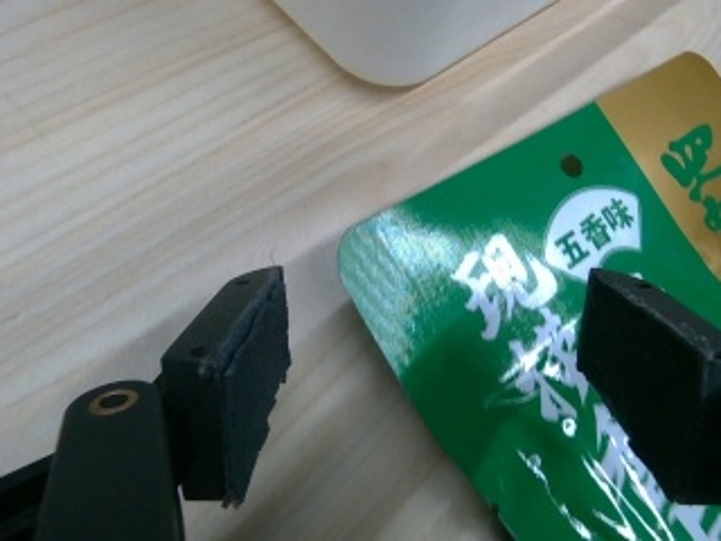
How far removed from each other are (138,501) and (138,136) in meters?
0.115

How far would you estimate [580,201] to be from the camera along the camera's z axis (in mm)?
138

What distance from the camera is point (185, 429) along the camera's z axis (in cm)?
7.0

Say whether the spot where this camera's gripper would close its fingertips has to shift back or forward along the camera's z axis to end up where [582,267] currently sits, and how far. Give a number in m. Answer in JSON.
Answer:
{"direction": "forward", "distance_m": 0.020}

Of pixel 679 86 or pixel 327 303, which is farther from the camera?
pixel 679 86

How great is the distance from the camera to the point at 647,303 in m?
0.079

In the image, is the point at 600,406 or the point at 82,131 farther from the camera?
the point at 82,131

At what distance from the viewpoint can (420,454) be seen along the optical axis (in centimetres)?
11.8

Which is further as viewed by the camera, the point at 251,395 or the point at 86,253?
the point at 86,253

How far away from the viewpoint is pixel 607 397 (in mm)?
88

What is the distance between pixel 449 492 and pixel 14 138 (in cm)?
14.4

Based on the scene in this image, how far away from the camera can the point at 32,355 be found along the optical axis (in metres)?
0.115

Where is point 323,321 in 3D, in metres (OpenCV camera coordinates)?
(-0.009, 0.013, 0.128)

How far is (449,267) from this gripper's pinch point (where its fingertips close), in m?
0.016

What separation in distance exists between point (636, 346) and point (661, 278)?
0.071 m

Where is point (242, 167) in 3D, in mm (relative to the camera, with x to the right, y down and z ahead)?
(-33, -29, 142)

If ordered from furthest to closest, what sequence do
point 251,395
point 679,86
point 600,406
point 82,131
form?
point 679,86, point 82,131, point 600,406, point 251,395

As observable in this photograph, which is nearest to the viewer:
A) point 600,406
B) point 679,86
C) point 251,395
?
point 251,395

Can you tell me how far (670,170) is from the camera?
150 millimetres

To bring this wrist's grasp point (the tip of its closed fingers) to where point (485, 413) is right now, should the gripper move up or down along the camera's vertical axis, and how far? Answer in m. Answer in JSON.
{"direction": "down", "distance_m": 0.026}

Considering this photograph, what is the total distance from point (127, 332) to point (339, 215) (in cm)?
6.1

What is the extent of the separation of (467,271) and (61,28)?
0.139 m

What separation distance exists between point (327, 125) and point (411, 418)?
90mm

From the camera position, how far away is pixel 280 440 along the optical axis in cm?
11.5

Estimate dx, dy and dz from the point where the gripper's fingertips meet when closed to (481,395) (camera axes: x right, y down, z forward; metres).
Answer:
(0.012, 0.023, 0.003)

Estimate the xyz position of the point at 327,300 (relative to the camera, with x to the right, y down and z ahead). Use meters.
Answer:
(-0.008, 0.008, 0.130)

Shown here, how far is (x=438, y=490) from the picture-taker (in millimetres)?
116
